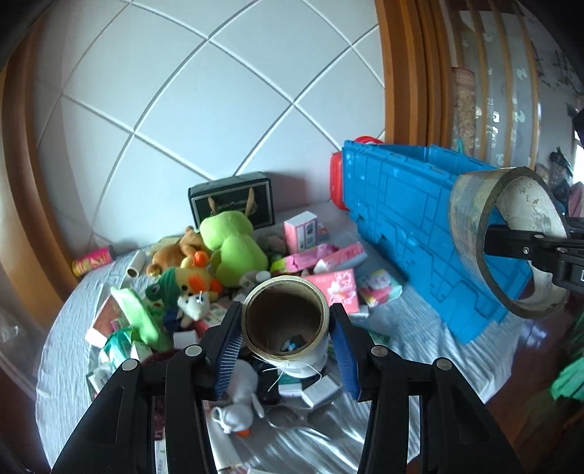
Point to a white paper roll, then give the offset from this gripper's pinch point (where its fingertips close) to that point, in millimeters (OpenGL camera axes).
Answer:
(285, 359), offset (-1, -16, 36)

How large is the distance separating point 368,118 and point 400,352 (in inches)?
37.63

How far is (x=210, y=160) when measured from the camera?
738 millimetres

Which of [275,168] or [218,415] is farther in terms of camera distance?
[275,168]

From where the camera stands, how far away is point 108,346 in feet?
0.915

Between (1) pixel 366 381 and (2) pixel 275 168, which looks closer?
(1) pixel 366 381

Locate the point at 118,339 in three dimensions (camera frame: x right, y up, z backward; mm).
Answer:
(-293, -156, -283)

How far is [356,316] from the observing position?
44.2 cm

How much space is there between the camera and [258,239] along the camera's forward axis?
631 millimetres

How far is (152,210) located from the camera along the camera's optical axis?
73.4 cm

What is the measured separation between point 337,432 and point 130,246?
0.924m

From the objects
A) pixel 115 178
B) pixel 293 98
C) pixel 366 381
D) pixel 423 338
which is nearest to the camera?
pixel 366 381

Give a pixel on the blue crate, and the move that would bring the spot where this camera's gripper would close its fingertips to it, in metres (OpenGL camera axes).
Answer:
(401, 218), offset (0.237, 0.099, -0.294)

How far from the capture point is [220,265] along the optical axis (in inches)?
20.72

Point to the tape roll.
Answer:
[471, 218]

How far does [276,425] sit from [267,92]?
0.938 m

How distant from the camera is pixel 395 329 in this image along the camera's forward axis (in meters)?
0.408

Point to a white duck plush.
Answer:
[237,415]

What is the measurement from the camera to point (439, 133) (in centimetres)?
88.1

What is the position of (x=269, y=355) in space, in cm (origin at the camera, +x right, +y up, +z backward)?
(-0.9, -5.0, -9.7)

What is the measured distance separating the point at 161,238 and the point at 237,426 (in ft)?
2.520

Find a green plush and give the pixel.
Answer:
(233, 243)
